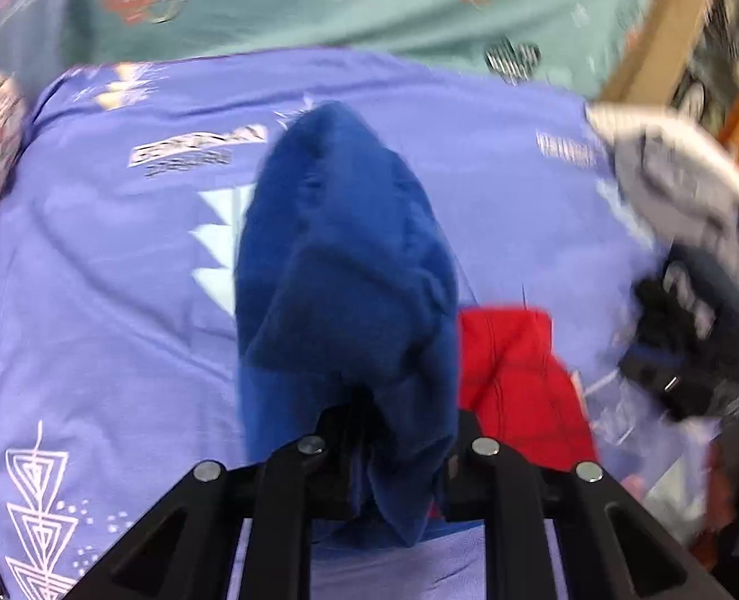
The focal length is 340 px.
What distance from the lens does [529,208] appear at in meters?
0.409

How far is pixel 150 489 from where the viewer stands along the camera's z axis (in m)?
0.181

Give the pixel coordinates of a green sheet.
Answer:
(312,1)

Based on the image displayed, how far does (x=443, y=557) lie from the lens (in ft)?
0.585

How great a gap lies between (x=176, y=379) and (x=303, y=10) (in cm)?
55.7

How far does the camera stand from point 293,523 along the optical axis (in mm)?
51

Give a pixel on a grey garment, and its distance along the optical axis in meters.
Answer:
(675, 174), 0.423 meters

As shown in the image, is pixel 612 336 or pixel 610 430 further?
pixel 612 336

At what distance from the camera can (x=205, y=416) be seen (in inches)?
8.68

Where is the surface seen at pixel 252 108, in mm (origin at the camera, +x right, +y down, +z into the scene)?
(-164, -258, 398)

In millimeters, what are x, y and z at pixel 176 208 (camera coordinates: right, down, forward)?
(-201, -93, 307)

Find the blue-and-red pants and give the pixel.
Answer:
[340, 274]

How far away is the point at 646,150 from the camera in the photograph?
0.461 meters

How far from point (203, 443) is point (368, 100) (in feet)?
1.552

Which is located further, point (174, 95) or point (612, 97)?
point (612, 97)

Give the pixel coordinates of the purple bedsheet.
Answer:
(90, 302)

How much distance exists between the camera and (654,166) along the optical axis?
450 millimetres

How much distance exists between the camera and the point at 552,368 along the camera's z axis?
0.805 ft

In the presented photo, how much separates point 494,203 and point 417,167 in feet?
0.344

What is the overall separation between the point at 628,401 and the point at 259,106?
57.3cm

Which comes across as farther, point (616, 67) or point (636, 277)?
point (616, 67)
